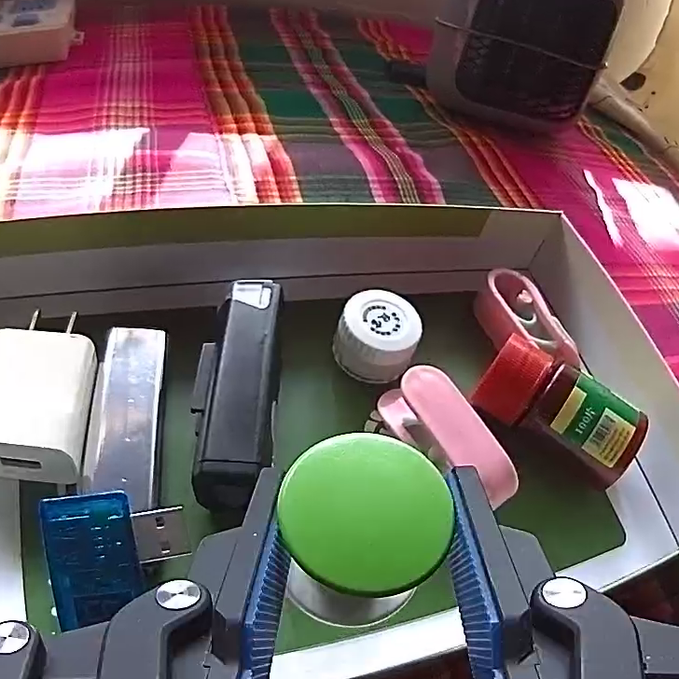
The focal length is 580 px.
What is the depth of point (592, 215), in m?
0.32
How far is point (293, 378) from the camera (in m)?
0.19
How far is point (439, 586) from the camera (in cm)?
15.4
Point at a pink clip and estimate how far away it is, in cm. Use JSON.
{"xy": [429, 416], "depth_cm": 16.2}
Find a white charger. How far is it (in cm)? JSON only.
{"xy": [30, 411], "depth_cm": 13.3}
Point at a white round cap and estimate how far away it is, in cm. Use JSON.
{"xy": [377, 336], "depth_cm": 18.4}
